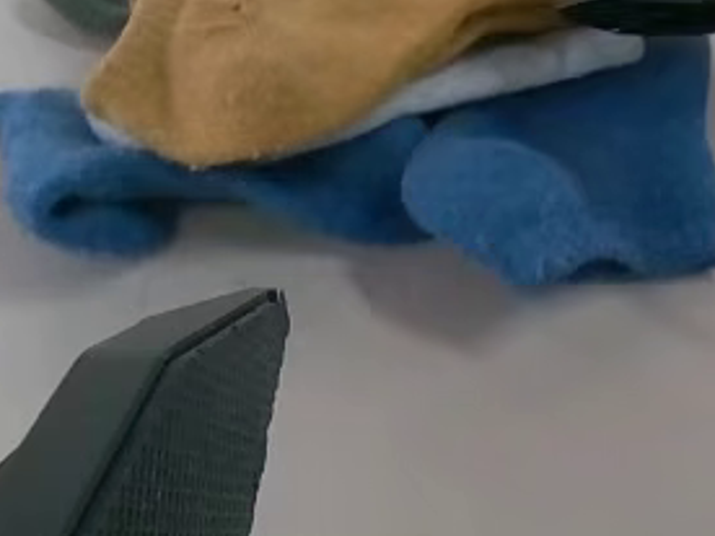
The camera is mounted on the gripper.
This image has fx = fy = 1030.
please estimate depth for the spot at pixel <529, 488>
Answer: 21.4 cm.
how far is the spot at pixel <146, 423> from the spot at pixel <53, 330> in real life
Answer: 19.6 cm.
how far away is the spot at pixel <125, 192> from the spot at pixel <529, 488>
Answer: 13.0 cm.
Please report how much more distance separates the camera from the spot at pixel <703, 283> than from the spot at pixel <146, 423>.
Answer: 18.2 cm.
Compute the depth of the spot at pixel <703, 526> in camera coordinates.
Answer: 20.3 cm.
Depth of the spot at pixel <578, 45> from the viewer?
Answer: 29.3 cm.
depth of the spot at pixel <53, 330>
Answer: 26.3 cm.
